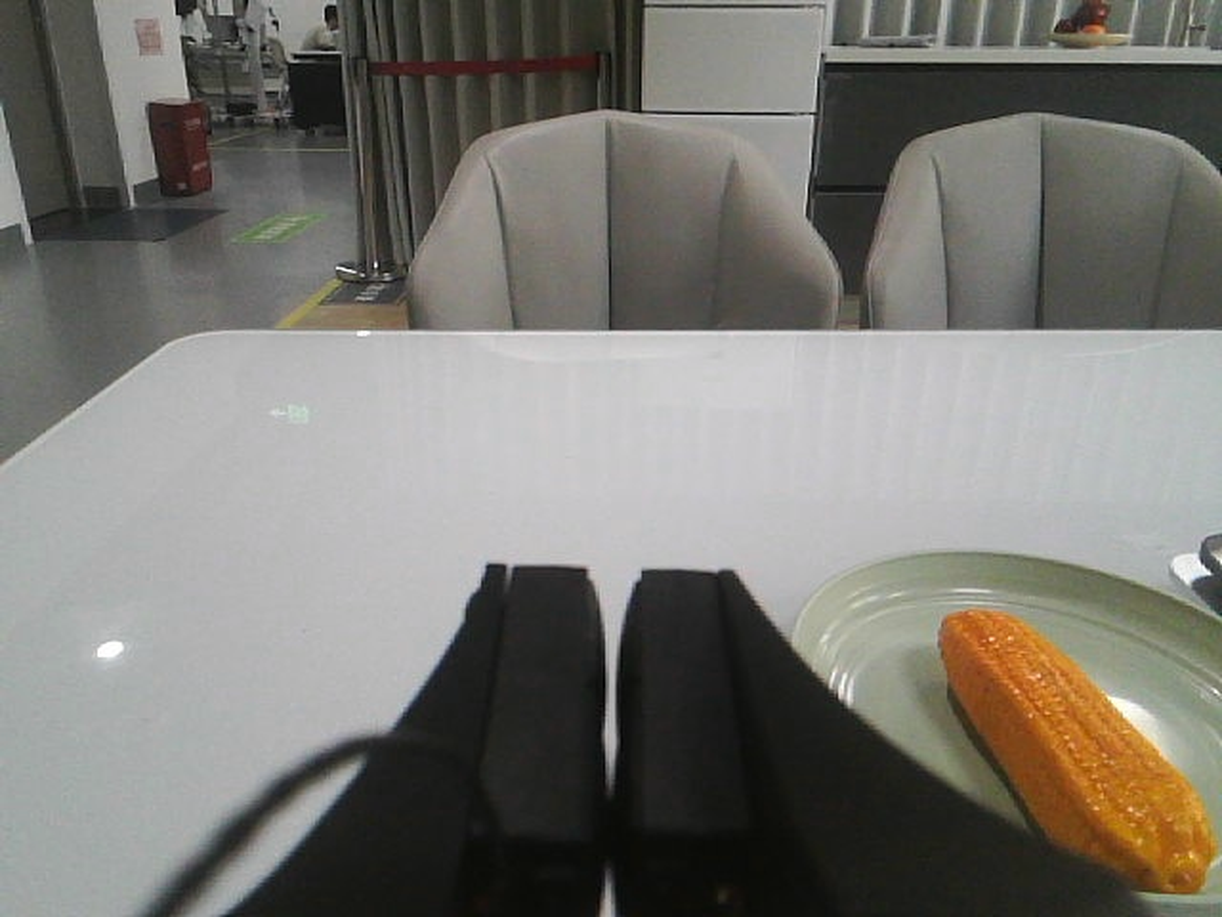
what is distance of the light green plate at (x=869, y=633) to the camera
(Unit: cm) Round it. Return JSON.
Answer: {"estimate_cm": 41}
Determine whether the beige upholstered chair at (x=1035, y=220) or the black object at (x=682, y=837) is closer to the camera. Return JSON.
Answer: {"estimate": "black object"}
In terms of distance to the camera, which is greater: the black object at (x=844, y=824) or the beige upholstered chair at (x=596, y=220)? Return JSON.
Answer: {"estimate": "beige upholstered chair"}
